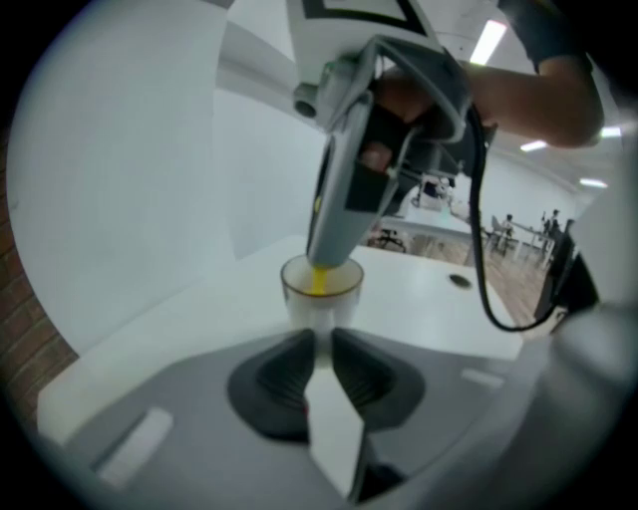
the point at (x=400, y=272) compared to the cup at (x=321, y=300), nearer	the cup at (x=321, y=300)
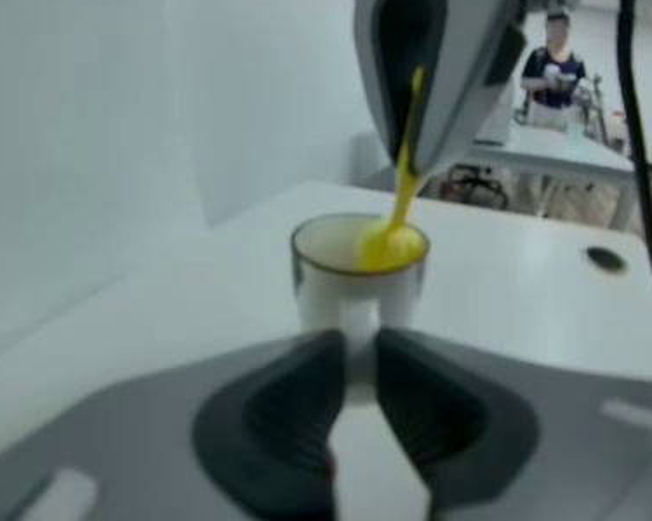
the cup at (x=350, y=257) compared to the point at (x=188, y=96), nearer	the cup at (x=350, y=257)
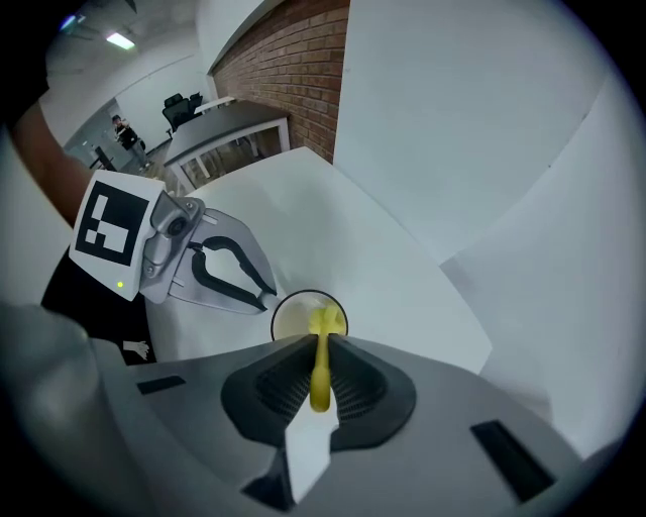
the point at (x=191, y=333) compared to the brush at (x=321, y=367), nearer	the brush at (x=321, y=367)
